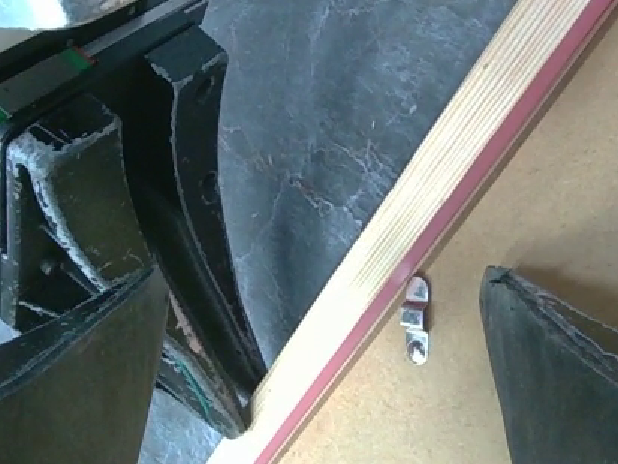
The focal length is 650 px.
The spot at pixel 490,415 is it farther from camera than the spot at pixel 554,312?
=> Yep
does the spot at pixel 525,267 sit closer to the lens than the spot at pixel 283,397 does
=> Yep
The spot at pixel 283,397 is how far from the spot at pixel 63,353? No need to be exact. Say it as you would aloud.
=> Eleven centimetres
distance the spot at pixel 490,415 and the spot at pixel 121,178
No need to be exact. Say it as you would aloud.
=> Ten centimetres
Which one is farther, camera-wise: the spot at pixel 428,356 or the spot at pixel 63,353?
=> The spot at pixel 428,356
